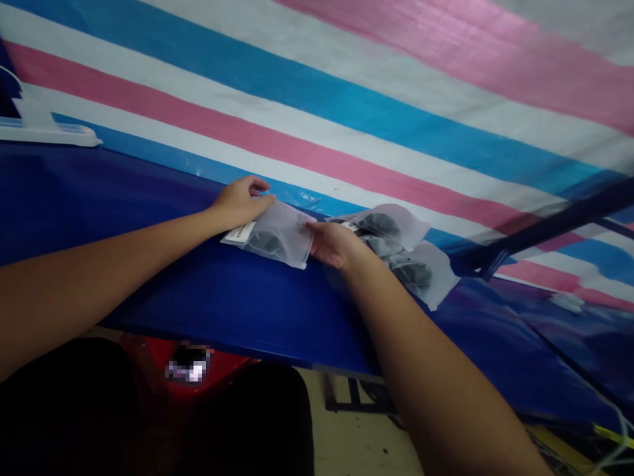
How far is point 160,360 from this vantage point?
13.52 inches

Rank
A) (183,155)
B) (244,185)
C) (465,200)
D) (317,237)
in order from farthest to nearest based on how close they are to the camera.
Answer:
(465,200) > (183,155) > (317,237) > (244,185)

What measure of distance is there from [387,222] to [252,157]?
0.336 meters

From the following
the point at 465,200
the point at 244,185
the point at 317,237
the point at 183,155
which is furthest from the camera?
the point at 465,200

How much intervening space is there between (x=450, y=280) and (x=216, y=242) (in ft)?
1.536

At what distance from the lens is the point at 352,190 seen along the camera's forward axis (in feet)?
1.710

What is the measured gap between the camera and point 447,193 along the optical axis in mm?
538

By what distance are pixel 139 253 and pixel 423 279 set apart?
0.427m

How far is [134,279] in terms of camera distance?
0.169 meters

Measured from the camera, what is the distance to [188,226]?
22.1 centimetres

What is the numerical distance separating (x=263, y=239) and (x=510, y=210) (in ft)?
1.889

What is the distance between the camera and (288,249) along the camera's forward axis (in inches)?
11.62

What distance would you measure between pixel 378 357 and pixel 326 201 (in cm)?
41.6

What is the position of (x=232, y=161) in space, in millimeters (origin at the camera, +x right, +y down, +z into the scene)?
(-196, -235, 440)

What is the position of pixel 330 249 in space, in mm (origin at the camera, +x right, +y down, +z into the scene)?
(16, 22, 317)

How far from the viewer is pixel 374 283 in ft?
0.931

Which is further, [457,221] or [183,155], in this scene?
[457,221]

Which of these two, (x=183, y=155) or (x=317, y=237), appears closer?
(x=317, y=237)

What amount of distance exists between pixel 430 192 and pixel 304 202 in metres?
0.283

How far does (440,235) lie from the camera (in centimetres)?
61.9

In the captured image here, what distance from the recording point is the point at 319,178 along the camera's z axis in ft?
1.618

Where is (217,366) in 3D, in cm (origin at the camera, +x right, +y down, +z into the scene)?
(-19.8, 33.6, 38.4)
